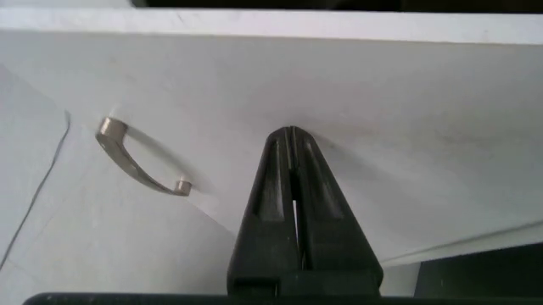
- 3D dist the spot at (152, 289) to the spot at (31, 94): 105.3 centimeters.
- the spot at (406, 271) observed depth: 77.2 centimeters.
- estimated depth of the spot at (31, 94): 122.1 centimeters.
- the spot at (152, 289) depth value: 81.7 centimeters.
